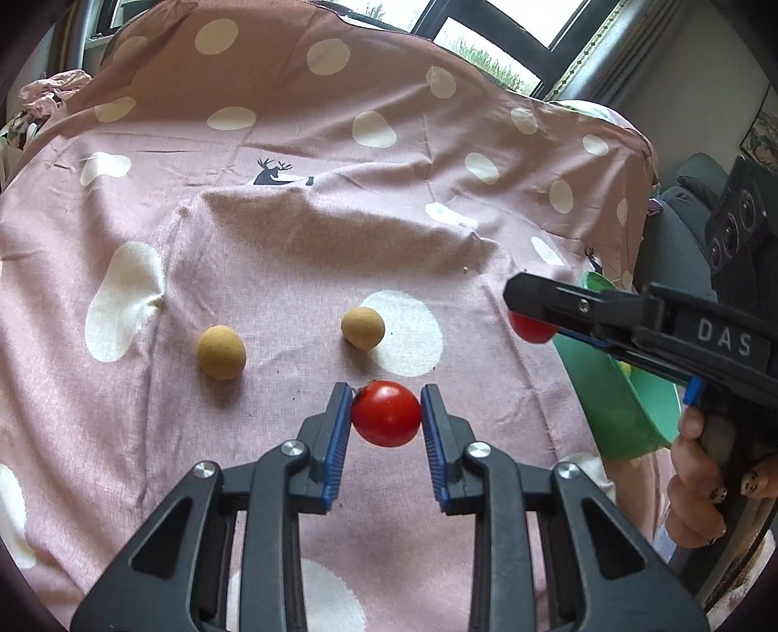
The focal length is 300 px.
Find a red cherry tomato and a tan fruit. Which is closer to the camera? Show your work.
Red cherry tomato: pixel (384, 411), depth ≈ 10.5 cm
Tan fruit: pixel (363, 327), depth ≈ 17.5 cm
Compare the depths: 10.5 < 17.5
Closer to the camera: red cherry tomato
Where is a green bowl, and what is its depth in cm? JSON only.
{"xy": [633, 411], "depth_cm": 15.4}
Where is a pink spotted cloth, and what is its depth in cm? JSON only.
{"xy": [406, 185], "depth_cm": 32.9}
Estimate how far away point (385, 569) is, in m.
0.111
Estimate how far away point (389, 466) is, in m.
0.150
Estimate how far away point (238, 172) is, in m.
0.236
